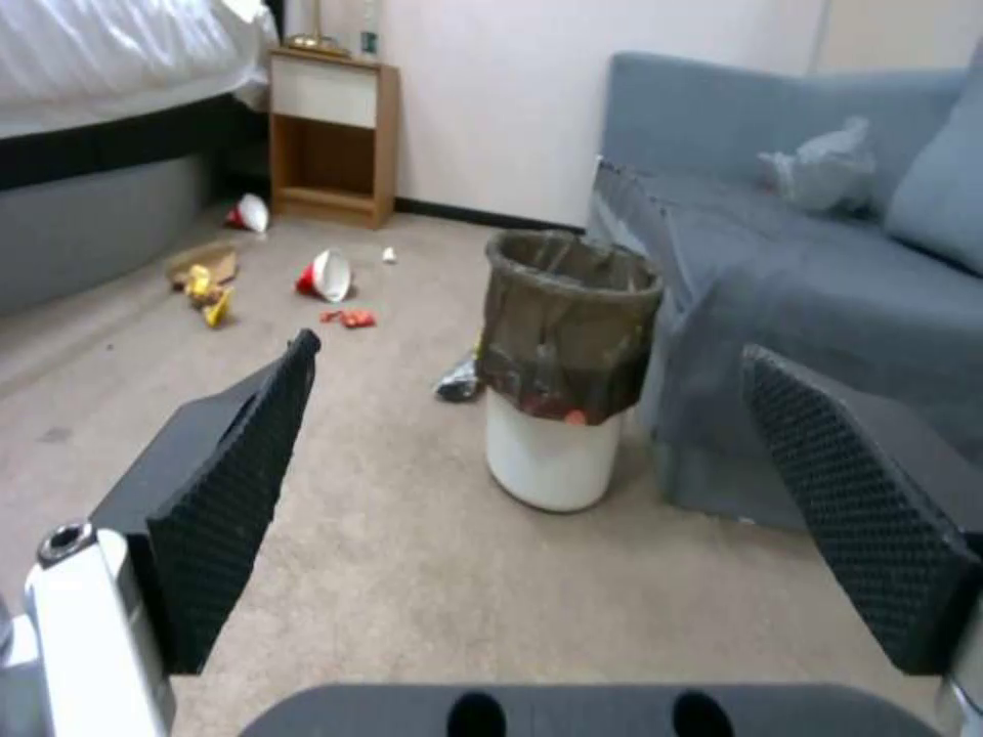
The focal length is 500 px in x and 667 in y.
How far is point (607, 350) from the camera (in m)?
0.611
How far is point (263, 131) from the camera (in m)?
1.737
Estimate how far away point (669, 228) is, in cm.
81.3
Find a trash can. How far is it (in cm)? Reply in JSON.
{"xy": [571, 305], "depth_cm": 58.7}
